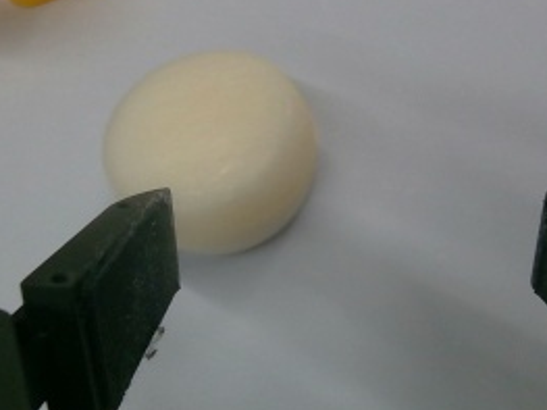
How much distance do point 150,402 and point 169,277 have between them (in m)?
0.059

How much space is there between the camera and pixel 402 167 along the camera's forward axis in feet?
0.496

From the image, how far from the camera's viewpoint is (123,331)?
77 millimetres

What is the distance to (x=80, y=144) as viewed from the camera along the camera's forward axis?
0.194 metres

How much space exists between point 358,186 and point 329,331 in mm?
49

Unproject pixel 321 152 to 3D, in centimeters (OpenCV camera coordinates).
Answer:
(1.8, -1.9, 16.2)

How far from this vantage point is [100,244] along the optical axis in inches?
3.01

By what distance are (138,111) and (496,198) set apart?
0.117m

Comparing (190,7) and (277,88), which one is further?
(190,7)

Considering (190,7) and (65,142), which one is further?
(190,7)

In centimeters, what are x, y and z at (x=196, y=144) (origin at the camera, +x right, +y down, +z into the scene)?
(-2.2, -1.8, 13.5)

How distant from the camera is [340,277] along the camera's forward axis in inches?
5.50

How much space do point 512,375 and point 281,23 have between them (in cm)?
16.1

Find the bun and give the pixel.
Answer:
(213, 148)

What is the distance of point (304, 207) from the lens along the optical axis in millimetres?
154

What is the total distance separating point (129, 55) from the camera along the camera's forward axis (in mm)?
212

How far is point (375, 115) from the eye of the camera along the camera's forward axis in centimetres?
16.4
